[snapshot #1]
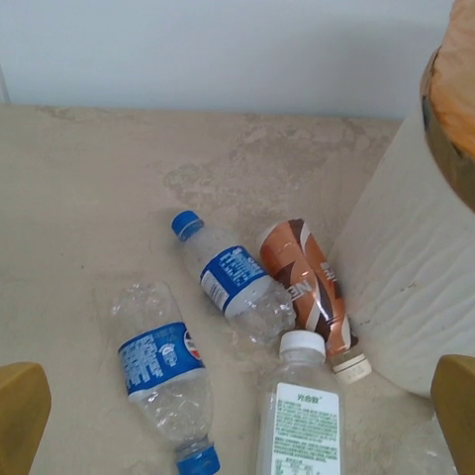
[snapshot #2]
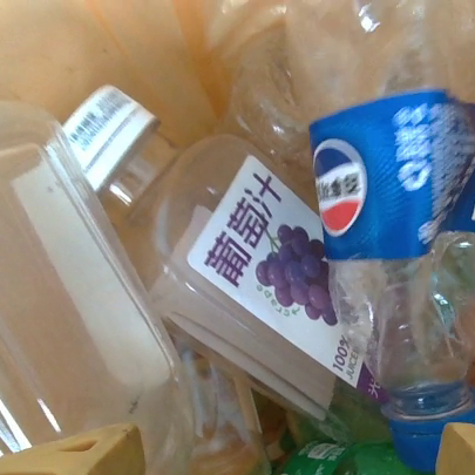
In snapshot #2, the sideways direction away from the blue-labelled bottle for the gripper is left.
